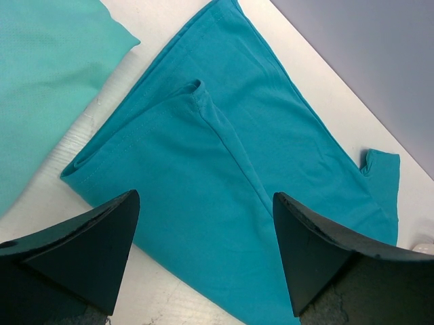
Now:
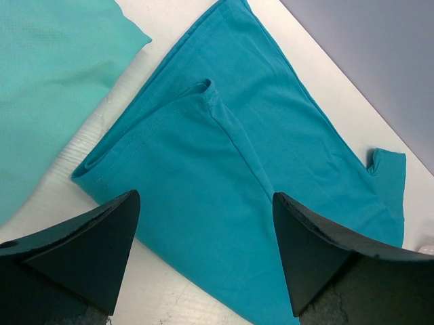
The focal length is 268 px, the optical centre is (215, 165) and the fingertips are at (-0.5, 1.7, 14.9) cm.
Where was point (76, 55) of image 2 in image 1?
[63, 58]
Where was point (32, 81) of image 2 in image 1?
[19, 83]
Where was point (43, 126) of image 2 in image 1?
[31, 128]
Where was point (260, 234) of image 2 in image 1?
[251, 233]
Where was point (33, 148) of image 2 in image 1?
[21, 149]
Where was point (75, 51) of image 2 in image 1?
[63, 54]
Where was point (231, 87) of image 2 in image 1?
[222, 88]
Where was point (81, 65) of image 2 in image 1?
[68, 67]
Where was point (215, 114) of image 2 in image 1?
[205, 114]
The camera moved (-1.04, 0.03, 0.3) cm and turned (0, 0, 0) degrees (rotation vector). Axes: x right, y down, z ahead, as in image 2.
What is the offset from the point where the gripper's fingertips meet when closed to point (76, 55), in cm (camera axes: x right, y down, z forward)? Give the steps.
Same point in image 1: (63, 58)
Lens distortion: small
Without the rotation = (63, 58) rotated by (0, 0, 0) degrees = (63, 58)
Disparity in x = 63 - 76 = -13 px
Pixels from centre = 63 - 215 = -152 px
Depth = (focal length · move right - pixels from centre · move ahead) / disparity = (268 · (-1.04) - (-152) · 0.3) / (-13) = (-278.72 - (-45.6)) / (-13) = -233.12 / (-13) = 17.9 cm
Right of the camera ≈ -9.4 cm
Down from the camera ≈ -7.5 cm
From the fingertips = (right, down, depth) - fingertips = (-9.4, -7.5, 17.9) - (-0.5, 1.7, 14.9) = (-8.9, -9.2, 3.0) cm
If I closed now, would that point be between the fingertips? no
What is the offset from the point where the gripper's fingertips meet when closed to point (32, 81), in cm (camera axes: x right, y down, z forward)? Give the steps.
Same point in image 1: (19, 83)
Lens distortion: small
Without the rotation = (19, 83) rotated by (0, 0, 0) degrees = (19, 83)
Disparity in x = 19 - 32 = -13 px
Pixels from centre = 19 - 215 = -196 px
Depth = (focal length · move right - pixels from centre · move ahead) / disparity = (268 · (-1.04) - (-196) · 0.3) / (-13) = (-278.72 - (-58.8)) / (-13) = -219.92 / (-13) = 16.9 cm
Right of the camera ≈ -11.8 cm
Down from the camera ≈ -5.4 cm
From the fingertips = (right, down, depth) - fingertips = (-11.8, -5.4, 16.9) - (-0.5, 1.7, 14.9) = (-11.3, -7.1, 2.0) cm
If I closed now, would that point be between the fingertips? no
